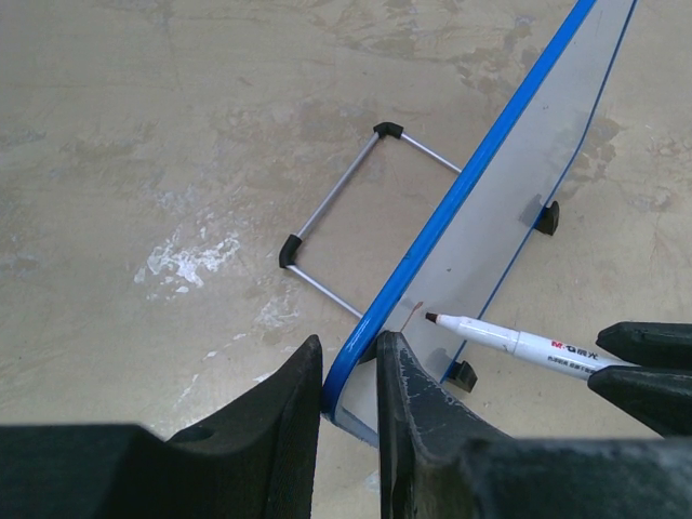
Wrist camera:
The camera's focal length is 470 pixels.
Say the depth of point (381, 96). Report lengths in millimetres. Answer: Approximately 409 millimetres.
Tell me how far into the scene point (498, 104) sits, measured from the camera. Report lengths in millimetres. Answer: Maybe 415 millimetres.
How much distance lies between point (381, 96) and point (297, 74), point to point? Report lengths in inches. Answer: That's roughly 3.0 inches.
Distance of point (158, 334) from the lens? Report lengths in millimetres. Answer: That's 341 millimetres.
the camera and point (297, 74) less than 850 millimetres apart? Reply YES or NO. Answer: YES
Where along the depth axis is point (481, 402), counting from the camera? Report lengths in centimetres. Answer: I'd say 33.9 centimetres.
